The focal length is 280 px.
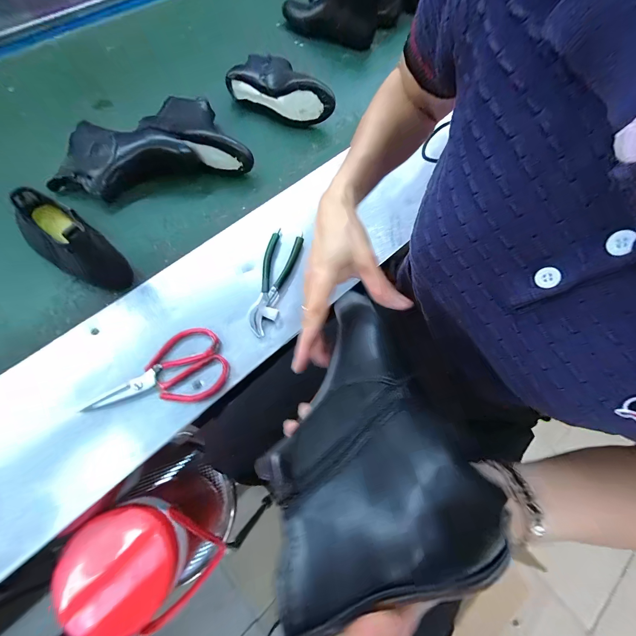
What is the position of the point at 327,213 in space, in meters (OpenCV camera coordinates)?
(0.009, -0.102, 0.270)

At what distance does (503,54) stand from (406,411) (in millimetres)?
217

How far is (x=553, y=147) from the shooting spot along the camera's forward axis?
147 millimetres

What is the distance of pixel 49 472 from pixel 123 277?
0.292m

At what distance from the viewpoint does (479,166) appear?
0.172 m

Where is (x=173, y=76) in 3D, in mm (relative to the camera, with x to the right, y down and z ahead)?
(-491, -821, 938)

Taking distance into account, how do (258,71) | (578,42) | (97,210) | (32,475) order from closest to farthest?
1. (578,42)
2. (32,475)
3. (97,210)
4. (258,71)

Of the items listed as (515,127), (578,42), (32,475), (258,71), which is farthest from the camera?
(258,71)

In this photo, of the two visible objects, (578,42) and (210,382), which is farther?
(210,382)

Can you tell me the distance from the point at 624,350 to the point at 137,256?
614 millimetres

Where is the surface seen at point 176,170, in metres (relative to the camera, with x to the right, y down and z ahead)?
(-0.275, -0.288, 0.538)

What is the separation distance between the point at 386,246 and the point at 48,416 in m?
0.574

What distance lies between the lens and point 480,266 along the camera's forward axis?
0.189 metres

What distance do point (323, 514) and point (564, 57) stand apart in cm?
26.7

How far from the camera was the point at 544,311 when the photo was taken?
0.177 metres

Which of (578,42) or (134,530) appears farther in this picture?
(134,530)

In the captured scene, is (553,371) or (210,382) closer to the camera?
(553,371)

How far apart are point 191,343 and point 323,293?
267 mm

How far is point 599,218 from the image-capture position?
146 millimetres

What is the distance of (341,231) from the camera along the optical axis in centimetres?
26.0

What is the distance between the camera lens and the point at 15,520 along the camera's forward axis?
13.55 inches

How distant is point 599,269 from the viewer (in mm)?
151

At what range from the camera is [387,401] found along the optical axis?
21.5cm
